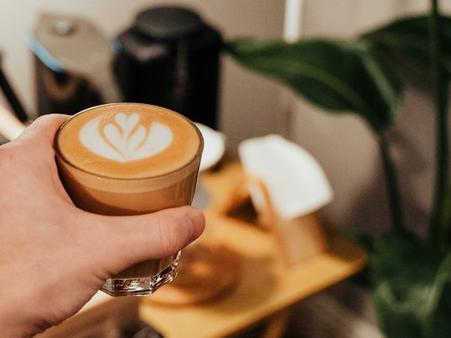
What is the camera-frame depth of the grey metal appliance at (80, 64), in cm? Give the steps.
Edge pixels: (74, 16), (74, 113)
True span across the view ≈ 16.6 cm
Span in the image = 113 - 16 = 97 px
Focal length ≈ 920 px
Distance from the camera = focal length * true span / span in the image = 920 * 16.6 / 97 = 157.4 cm
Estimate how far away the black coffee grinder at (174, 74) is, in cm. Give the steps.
Edge pixels: (187, 7), (188, 118)
True span across the view ≈ 21.1 cm
Span in the image = sqrt((188 - 187)^2 + (118 - 7)^2) = 111 px
Distance from the camera = focal length * true span / span in the image = 920 * 21.1 / 111 = 174.9 cm
